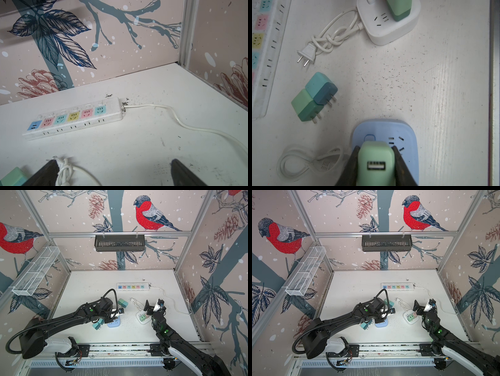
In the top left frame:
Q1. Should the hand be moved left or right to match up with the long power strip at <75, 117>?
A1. Hmm, left.

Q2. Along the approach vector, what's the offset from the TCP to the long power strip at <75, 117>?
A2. 22.3 cm or so.

